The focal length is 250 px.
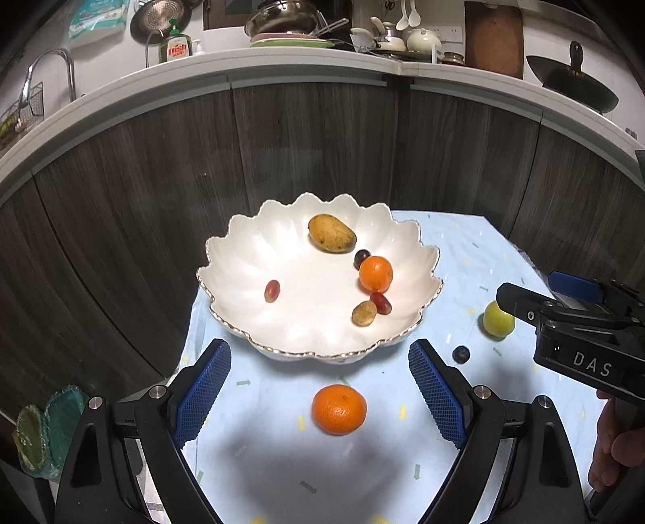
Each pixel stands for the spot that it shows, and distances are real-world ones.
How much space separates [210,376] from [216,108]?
42.9cm

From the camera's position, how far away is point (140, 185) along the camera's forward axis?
326mm

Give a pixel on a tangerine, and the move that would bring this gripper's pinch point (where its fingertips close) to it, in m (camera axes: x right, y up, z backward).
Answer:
(376, 274), offset (0.067, 0.034, -0.156)

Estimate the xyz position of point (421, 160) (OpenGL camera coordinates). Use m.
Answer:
(0.271, 0.300, -0.568)

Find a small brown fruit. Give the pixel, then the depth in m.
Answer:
(364, 313), 0.260 m

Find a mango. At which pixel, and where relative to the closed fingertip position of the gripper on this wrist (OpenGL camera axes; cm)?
[331, 233], offset (1.9, 9.3, -22.2)

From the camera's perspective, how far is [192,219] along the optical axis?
0.42 m

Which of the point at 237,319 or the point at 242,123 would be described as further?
the point at 242,123

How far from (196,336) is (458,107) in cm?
66.1

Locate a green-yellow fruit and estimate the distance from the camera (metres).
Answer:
(499, 319), 0.232 metres

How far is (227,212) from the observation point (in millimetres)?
463

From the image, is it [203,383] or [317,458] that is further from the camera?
[317,458]

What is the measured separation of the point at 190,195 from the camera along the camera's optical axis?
0.40 metres

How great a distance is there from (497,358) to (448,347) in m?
0.07

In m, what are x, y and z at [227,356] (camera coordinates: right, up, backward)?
(-0.042, -0.038, -0.105)

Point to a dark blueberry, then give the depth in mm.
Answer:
(460, 354), 233 mm

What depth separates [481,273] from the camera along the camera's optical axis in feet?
1.10

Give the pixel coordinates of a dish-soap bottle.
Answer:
(174,44)

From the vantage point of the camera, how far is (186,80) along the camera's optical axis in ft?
0.86

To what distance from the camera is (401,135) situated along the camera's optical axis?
0.58 m

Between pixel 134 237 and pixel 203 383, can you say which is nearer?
pixel 203 383

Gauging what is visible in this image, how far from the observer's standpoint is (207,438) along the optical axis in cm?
17.7

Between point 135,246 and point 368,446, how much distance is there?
0.48 m
